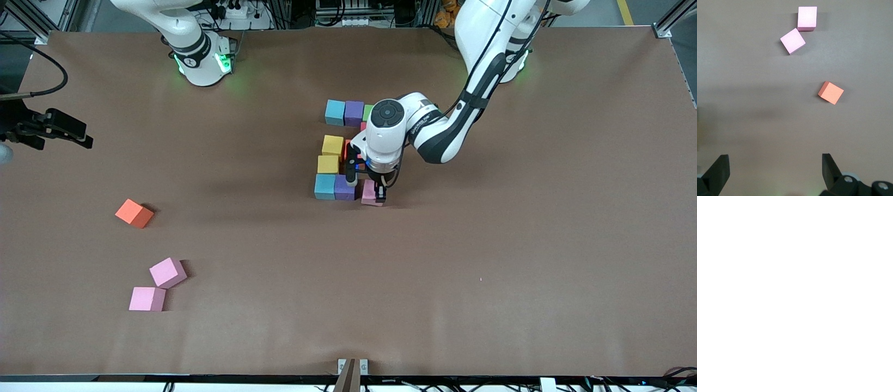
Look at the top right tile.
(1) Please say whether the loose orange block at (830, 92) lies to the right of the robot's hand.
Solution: Yes
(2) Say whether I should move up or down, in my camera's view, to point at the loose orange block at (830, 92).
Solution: Up
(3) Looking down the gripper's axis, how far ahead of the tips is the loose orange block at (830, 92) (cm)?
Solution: 38.6cm
